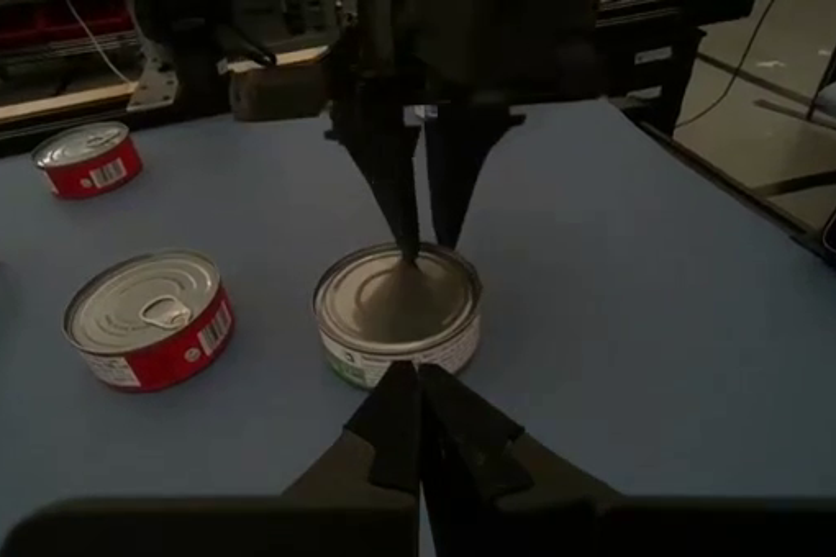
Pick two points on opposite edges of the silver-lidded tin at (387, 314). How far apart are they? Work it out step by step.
Actual size ≈ 7.8 cm
Opposite edges: (320, 326), (479, 298)
Size in the image = √((479 − 320)² + (326 − 298)²) = 161 px
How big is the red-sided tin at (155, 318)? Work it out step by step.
Actual size ≈ 7.8 cm
Opposite edges: (82, 356), (221, 286)
Size in the image = √((221 − 82)² + (356 − 286)²) = 156 px
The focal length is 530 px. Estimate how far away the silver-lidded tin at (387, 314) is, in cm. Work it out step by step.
Distance from the camera = focal length × actual size / size in the image = 530 × 7.8 / 161 = 25.7 cm
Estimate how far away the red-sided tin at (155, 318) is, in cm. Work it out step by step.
Distance from the camera = focal length × actual size / size in the image = 530 × 7.8 / 156 = 26.5 cm
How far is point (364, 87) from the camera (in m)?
0.24
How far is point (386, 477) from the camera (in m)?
0.06
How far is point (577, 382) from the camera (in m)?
0.26
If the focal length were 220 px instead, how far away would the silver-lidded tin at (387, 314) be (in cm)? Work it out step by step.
Distance from the camera = focal length × actual size / size in the image = 220 × 7.8 / 161 = 10.7 cm
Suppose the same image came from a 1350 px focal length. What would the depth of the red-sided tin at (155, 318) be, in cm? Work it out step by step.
Distance from the camera = focal length × actual size / size in the image = 1350 × 7.8 / 156 = 67.5 cm
